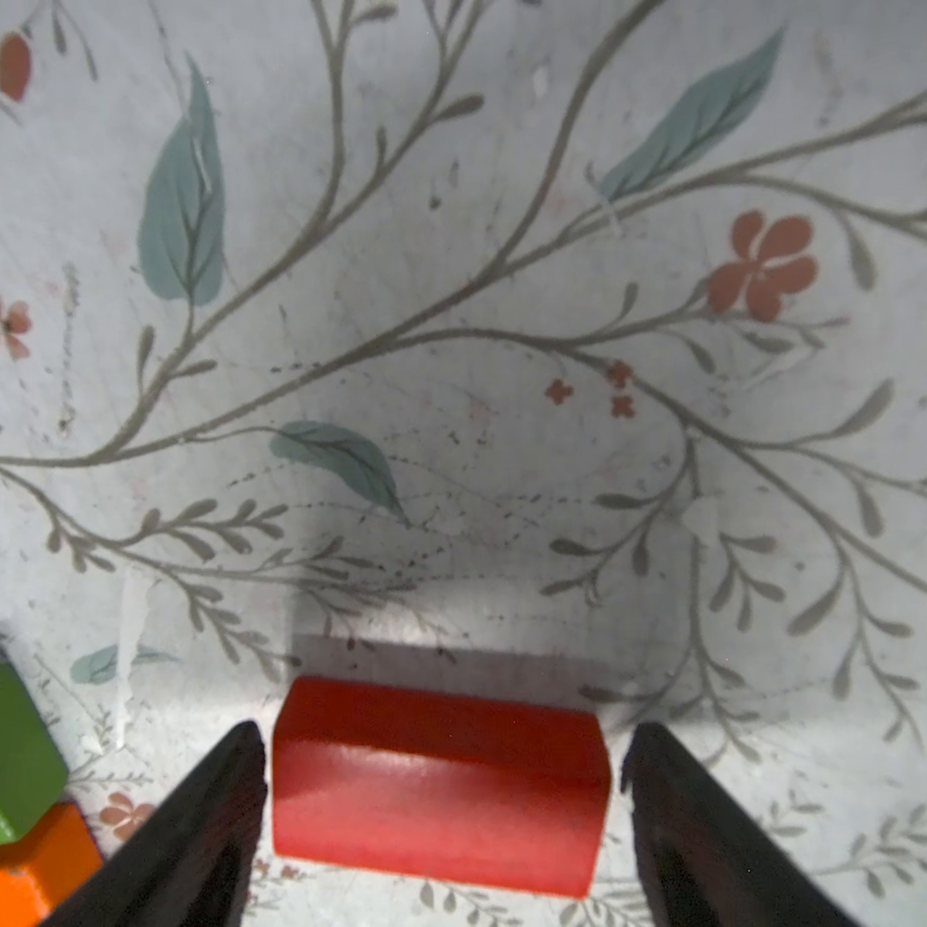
Prompt: Lateral shift needed to align the end effector with the red block @ [417, 783]? Give it in millimetres.
Response: 7mm to the left

